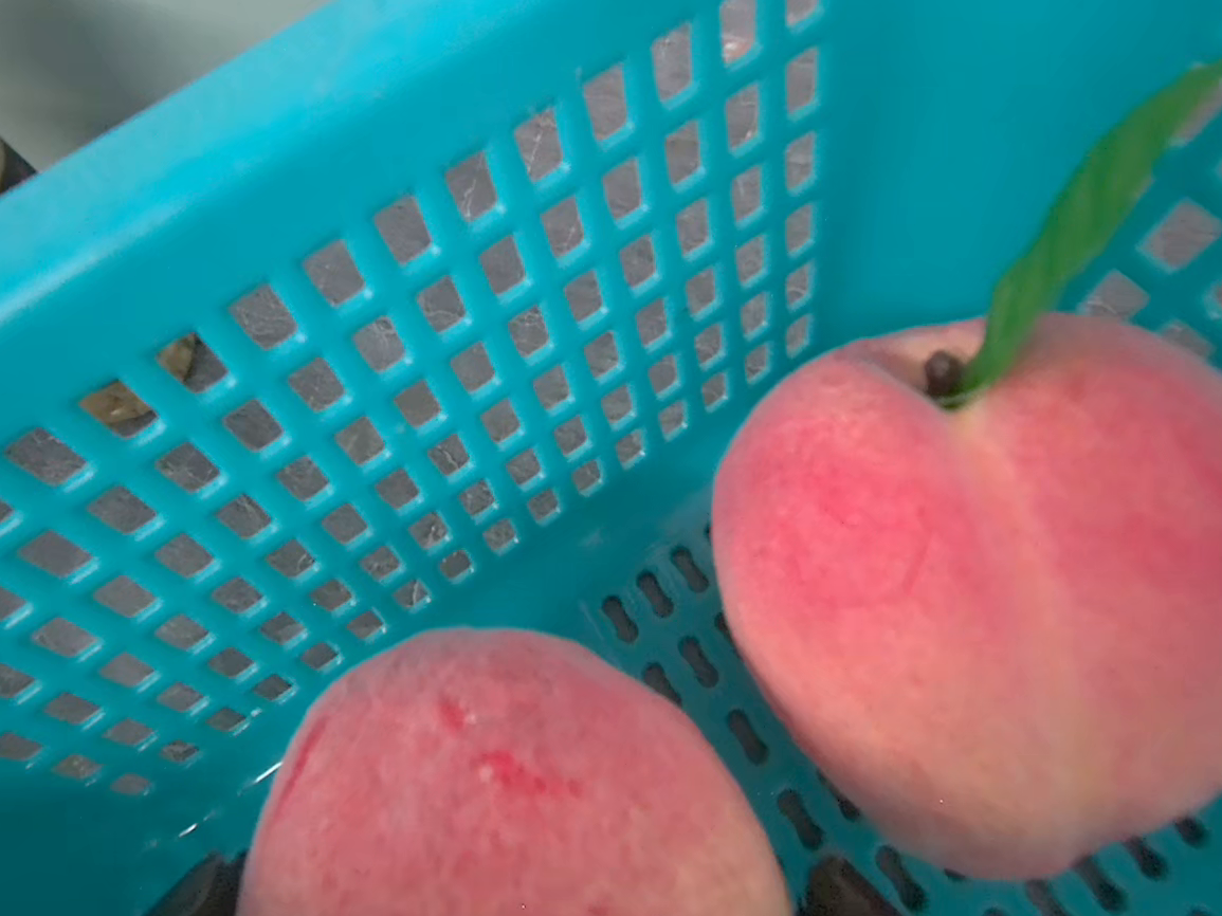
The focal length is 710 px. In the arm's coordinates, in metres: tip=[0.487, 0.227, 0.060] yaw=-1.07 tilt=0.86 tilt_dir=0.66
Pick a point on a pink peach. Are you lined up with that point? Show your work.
Pink peach: pixel (506, 841)
Going straight down, the gripper lands at: (525, 820)
Gap right in the picture: about 0.002 m
Gap up in the picture: about 0.001 m
Picture right, in the arm's axes = (cos(yaw), sin(yaw)) = (cos(-1.07), sin(-1.07)) = (0.480, -0.877)
Picture up, in the arm's axes = (-sin(yaw), cos(yaw)) = (0.877, 0.480)
Move = gap right * picture right + gap up * picture up = 0.002 * (0.480, -0.877) + 0.001 * (0.877, 0.480) = (0.002, -0.001) m
Target = tip + move = (0.487, 0.227) + (0.002, -0.001) = (0.489, 0.226) m
Length of the move = sqrt(0.002^2 + (-0.001)^2) = 0.002 m
Lined up (within 0.02 m)? 0.002 < 0.02, so yes
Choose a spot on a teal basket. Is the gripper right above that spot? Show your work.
Teal basket: pixel (184, 222)
Going straight down, the gripper lands at: (525, 820)
Gap right in the picture: about -0.031 m
Gap up in the picture: about 0.059 m
Picture right, in the arm's axes = (cos(yaw), sin(yaw)) = (cos(-1.07), sin(-1.07)) = (0.480, -0.877)
Picture up, in the arm's axes = (-sin(yaw), cos(yaw)) = (0.877, 0.480)
Move = gap right * picture right + gap up * picture up = -0.031 * (0.480, -0.877) + 0.059 * (0.877, 0.480) = (0.037, 0.056) m
Target = tip + move = (0.487, 0.227) + (0.037, 0.056) = (0.524, 0.283) m
Length of the move = sqrt(0.037^2 + 0.056^2) = 0.067 m
Lined up (within 0.02 m)? 0.067 >= 0.02, so no
